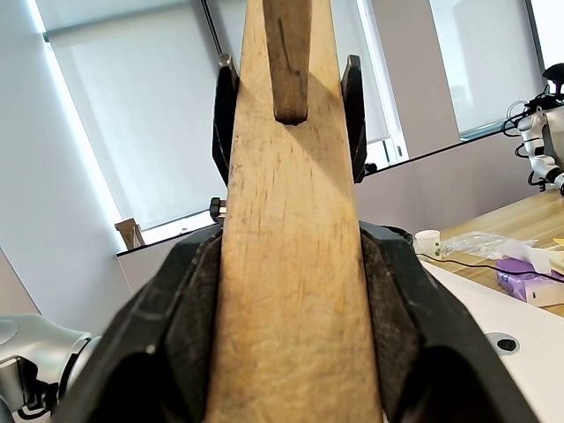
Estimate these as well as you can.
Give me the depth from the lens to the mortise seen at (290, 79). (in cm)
Approximately 8.0 centimeters
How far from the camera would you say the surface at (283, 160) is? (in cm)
Approximately 8.7 centimeters
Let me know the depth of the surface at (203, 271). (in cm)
Approximately 6.7 centimeters
